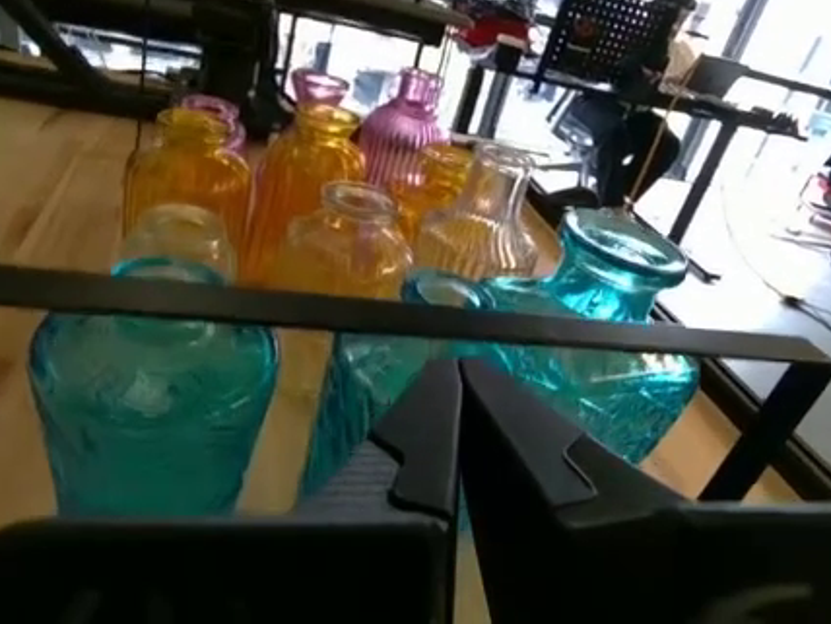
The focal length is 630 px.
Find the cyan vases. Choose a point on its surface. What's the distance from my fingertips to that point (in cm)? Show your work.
Where the fingertips would meet: at (463, 384), depth ≈ 10.9 cm
Cyan vases: at (158, 391), depth ≈ 18.1 cm
Ahead = object depth − fingertip depth = 18.1 − 10.9 = 7.2 cm
Right of the fingertips ≈ -8.0 cm
Down from the fingertips ≈ 1.5 cm
Straight-line distance = √(ahead² + right² + down²) = √(7.2² + (-8.0)² + 1.5²) = 10.9 cm
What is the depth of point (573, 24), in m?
2.345
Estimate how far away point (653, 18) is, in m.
2.421
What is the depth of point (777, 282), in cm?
336.0
